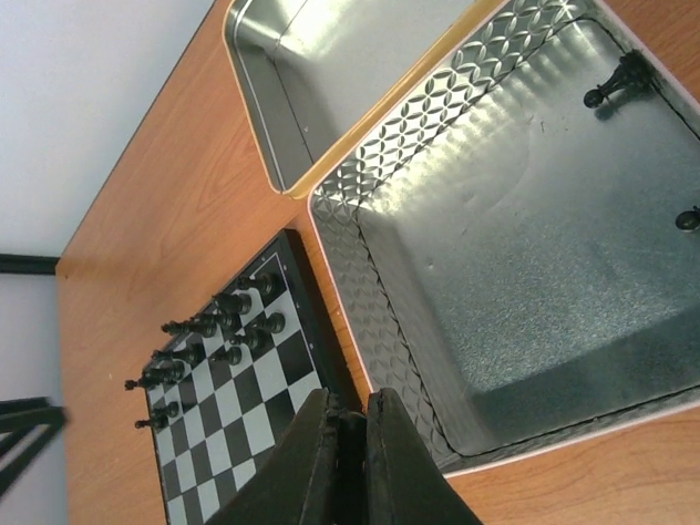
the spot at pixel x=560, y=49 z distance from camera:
21 cm.
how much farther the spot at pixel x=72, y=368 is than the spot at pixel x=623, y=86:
52 cm.
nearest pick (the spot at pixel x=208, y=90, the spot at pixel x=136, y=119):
The spot at pixel x=208, y=90.
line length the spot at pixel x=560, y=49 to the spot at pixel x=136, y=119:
59 cm.
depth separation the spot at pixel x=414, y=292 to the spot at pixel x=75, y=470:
39 cm.
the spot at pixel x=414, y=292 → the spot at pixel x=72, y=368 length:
68 cm.
